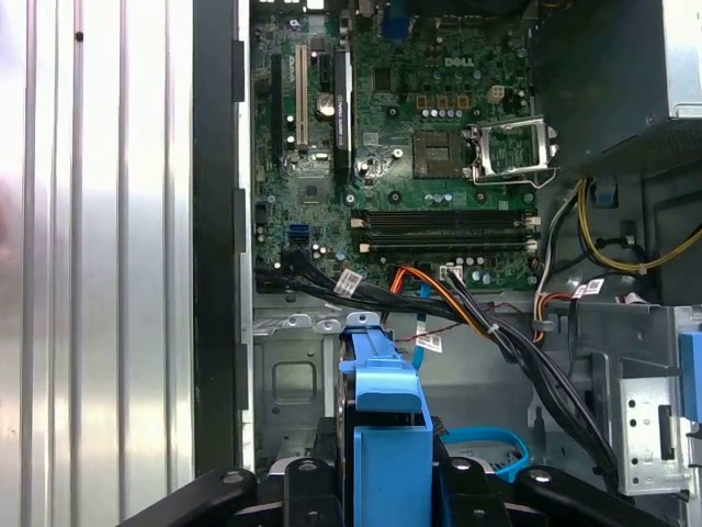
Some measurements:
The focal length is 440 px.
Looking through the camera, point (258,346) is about 0.37 m away.
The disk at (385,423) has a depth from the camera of 0.12 m.
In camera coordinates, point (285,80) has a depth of 0.37 m.
